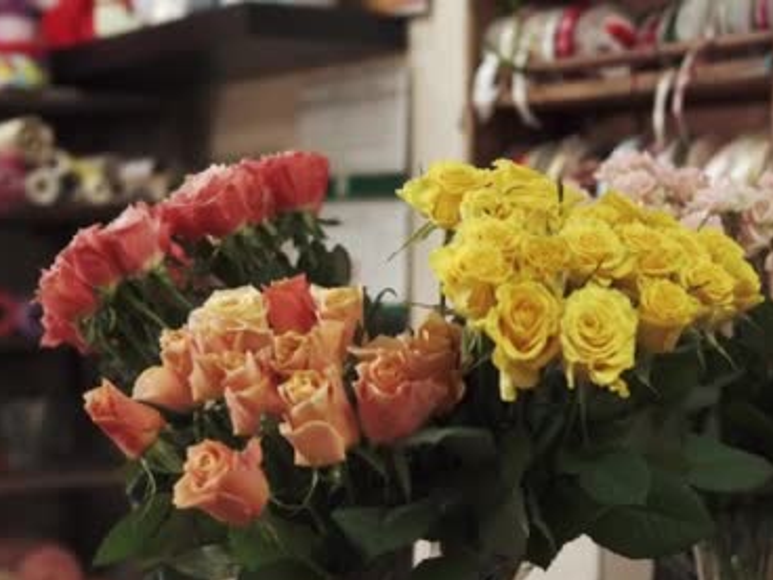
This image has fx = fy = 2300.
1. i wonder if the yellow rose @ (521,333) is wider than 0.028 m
Yep
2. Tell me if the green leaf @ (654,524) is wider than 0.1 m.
Nope
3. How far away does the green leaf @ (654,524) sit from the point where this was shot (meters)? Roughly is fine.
Around 1.7 m
